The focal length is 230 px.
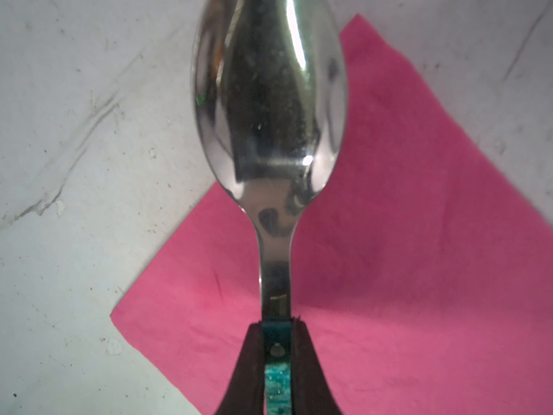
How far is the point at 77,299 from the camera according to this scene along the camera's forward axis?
156mm

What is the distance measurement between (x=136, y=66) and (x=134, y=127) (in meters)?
0.025

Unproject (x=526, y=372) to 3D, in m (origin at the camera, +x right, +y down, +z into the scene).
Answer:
(0.099, 0.061, 0.095)

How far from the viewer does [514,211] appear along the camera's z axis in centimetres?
8.1

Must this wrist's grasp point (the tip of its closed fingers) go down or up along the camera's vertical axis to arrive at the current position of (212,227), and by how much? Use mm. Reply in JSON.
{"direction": "up", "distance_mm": 39}

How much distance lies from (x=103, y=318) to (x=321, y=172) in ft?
0.564

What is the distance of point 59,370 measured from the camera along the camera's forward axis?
187 mm

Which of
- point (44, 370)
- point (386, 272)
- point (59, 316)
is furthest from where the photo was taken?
point (44, 370)

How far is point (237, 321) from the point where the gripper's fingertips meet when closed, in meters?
0.034

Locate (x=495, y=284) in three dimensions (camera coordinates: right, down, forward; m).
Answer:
(0.082, 0.027, 0.089)

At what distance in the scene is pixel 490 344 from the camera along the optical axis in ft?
0.312

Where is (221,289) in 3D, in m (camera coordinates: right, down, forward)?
(-0.028, 0.039, 0.119)

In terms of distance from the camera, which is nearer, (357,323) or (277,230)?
(277,230)

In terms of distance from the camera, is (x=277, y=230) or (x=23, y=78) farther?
(x=23, y=78)

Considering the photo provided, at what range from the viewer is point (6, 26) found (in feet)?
0.364

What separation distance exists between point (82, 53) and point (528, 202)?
0.626ft

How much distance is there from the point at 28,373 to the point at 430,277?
0.310 meters

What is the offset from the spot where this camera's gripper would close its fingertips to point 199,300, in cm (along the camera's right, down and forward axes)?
(-3.9, -0.2, 2.9)

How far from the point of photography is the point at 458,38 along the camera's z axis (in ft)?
0.241

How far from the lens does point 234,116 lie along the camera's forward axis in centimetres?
6.9

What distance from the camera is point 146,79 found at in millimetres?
102

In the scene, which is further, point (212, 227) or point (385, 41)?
point (212, 227)

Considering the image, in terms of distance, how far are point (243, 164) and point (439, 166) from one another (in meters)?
0.068

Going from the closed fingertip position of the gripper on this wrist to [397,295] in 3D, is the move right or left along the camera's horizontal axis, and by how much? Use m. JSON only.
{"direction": "right", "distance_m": 0.052}

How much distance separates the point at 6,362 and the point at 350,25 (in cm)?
34.4

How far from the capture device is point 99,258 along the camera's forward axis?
5.52 inches

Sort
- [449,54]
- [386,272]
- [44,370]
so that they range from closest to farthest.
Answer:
[449,54], [386,272], [44,370]
